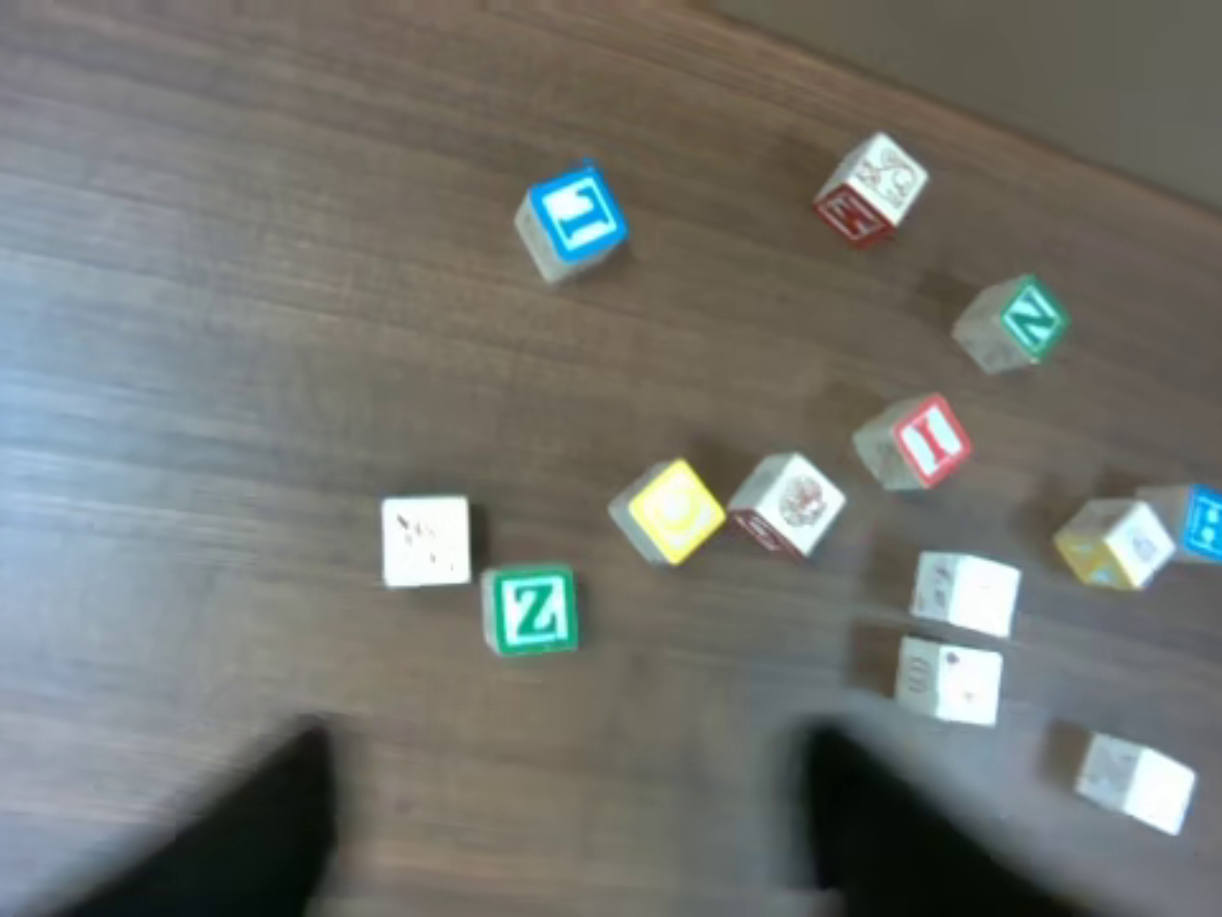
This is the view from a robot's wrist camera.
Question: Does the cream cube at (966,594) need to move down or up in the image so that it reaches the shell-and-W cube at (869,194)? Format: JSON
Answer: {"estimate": "up"}

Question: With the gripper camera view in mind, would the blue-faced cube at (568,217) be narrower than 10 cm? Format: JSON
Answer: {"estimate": true}

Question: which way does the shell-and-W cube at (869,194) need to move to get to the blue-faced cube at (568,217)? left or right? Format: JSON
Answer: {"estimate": "left"}

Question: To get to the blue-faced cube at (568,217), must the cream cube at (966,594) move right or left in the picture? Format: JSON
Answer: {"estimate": "left"}

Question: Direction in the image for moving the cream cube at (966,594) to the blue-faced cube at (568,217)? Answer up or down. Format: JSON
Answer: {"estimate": "up"}

